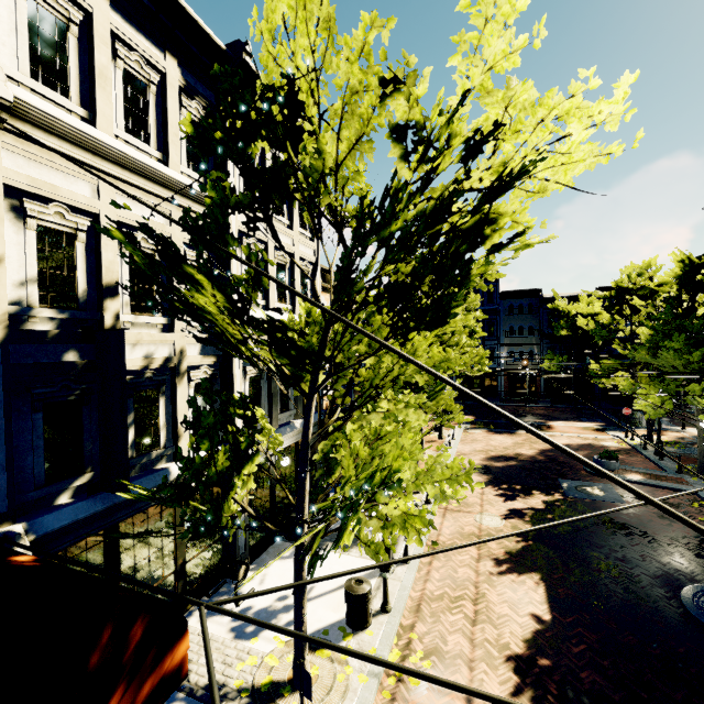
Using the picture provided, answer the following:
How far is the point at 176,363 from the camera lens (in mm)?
8227

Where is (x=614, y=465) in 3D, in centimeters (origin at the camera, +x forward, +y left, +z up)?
(1686, -1257, -545)

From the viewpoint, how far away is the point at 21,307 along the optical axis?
5625 mm

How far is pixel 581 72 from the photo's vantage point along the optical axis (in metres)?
4.23

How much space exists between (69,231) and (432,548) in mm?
12386

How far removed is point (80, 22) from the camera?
6586 mm

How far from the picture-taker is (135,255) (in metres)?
4.04

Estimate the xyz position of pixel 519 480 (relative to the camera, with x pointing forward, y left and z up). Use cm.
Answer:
(1659, -791, -604)

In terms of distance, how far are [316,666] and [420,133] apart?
31.3 feet

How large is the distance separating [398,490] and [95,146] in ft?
26.0

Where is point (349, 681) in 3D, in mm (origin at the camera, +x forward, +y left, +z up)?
(6660, 52, -6233)

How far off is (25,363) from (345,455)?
5.27 metres

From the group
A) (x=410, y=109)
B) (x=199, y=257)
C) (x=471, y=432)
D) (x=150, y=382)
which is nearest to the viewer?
(x=410, y=109)

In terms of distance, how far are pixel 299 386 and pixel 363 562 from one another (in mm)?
6891

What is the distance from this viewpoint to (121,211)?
7055 millimetres

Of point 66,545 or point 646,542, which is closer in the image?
point 66,545

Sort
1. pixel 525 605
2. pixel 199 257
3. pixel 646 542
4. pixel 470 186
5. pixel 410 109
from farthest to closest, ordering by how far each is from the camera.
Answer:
pixel 646 542 > pixel 525 605 > pixel 199 257 > pixel 470 186 > pixel 410 109

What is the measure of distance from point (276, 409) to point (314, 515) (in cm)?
787

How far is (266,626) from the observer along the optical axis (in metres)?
1.79

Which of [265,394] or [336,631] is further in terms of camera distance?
[265,394]

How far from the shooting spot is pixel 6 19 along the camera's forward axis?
5562 millimetres

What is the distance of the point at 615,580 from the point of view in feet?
31.3
